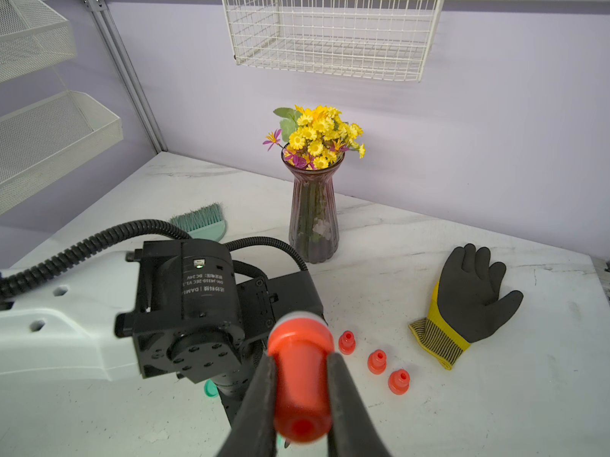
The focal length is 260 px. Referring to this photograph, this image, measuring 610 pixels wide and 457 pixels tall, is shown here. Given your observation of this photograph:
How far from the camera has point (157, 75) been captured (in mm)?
661

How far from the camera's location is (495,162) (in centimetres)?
48.9

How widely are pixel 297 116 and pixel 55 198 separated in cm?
65.1

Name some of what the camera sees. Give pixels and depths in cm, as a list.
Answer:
- flower vase (314, 214): 44.1 cm
- brush (201, 221): 59.2 cm
- glove (468, 301): 44.3 cm
- red stamp (300, 379): 7.8 cm

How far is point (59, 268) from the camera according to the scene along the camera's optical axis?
0.145 meters

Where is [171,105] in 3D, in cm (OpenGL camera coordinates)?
(-38.2, 32.7, -71.4)

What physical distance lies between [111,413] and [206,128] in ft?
2.045

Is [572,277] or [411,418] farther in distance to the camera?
[572,277]

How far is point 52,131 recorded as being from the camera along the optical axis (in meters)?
0.550

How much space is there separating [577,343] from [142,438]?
25.83 inches

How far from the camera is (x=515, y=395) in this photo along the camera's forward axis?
1.221ft

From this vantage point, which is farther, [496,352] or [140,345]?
[496,352]

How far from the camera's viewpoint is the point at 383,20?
1.314ft

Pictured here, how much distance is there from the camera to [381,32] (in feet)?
1.345

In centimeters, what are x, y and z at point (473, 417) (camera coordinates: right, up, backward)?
(22.6, -23.8, -35.6)

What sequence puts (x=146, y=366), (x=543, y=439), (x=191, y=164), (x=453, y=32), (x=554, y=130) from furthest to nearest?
(x=191, y=164), (x=554, y=130), (x=453, y=32), (x=543, y=439), (x=146, y=366)

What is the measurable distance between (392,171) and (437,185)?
9.8 centimetres

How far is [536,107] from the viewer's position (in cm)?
41.2
